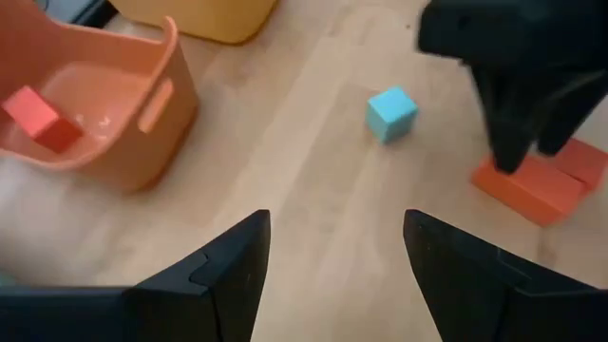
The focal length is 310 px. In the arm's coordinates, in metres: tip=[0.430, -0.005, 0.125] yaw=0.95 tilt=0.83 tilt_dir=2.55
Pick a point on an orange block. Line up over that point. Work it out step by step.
Orange block: pixel (541, 193)
Where the gripper would land: (327, 282)
Offset right in the image ≈ 0.148 m
Offset up in the image ≈ 0.051 m
Image right, in the arm's axes = (cos(yaw), sin(yaw)) = (cos(0.95), sin(0.95)) = (0.582, 0.813)
Image up, in the arm's axes = (-sin(yaw), cos(yaw)) = (-0.813, 0.582)
Move = offset right · image right + offset up · image up = 0.148 · (0.582, 0.813) + 0.051 · (-0.813, 0.582) = (0.045, 0.150) m
New position = tip + move = (0.430, -0.005) + (0.045, 0.150) = (0.475, 0.145) m
Length of the move = √(0.045² + 0.150²) = 0.157 m
Lined up to begin with (within 0.02 m)? 0.157 ≥ 0.02, so no
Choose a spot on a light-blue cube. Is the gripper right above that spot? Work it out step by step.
Light-blue cube: pixel (391, 105)
Where the gripper would land: (327, 282)
Offset right in the image ≈ 0.055 m
Offset up in the image ≈ 0.131 m
Image right, in the arm's axes = (cos(yaw), sin(yaw)) = (cos(0.95), sin(0.95)) = (0.582, 0.813)
Image up, in the arm's axes = (-sin(yaw), cos(yaw)) = (-0.813, 0.582)
Move = offset right · image right + offset up · image up = 0.055 · (0.582, 0.813) + 0.131 · (-0.813, 0.582) = (-0.074, 0.121) m
New position = tip + move = (0.430, -0.005) + (-0.074, 0.121) = (0.356, 0.116) m
Length of the move = √((-0.074)² + 0.121²) = 0.142 m
Lined up (within 0.02 m)? 0.142 ≥ 0.02, so no
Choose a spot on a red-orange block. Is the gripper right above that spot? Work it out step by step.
Red-orange block: pixel (581, 161)
Where the gripper would land: (327, 282)
Offset right in the image ≈ 0.182 m
Offset up in the image ≈ 0.075 m
Image right, in the arm's axes = (cos(yaw), sin(yaw)) = (cos(0.95), sin(0.95)) = (0.582, 0.813)
Image up, in the arm's axes = (-sin(yaw), cos(yaw)) = (-0.813, 0.582)
Move = offset right · image right + offset up · image up = 0.182 · (0.582, 0.813) + 0.075 · (-0.813, 0.582) = (0.045, 0.192) m
New position = tip + move = (0.430, -0.005) + (0.045, 0.192) = (0.475, 0.187) m
Length of the move = √(0.045² + 0.192²) = 0.197 m
Lined up (within 0.02 m)? 0.197 ≥ 0.02, so no
